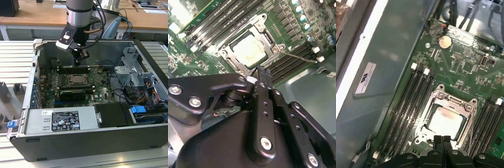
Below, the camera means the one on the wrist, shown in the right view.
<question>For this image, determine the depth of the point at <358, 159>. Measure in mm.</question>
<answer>221 millimetres</answer>
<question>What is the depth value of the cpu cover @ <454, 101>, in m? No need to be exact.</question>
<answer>0.23 metres</answer>
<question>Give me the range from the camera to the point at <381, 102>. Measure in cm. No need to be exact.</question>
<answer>22 centimetres</answer>
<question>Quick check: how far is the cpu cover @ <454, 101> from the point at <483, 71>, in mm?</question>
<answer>65 millimetres</answer>
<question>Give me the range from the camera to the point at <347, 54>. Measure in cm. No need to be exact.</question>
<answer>10 centimetres</answer>
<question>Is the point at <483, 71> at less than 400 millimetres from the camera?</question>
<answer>yes</answer>
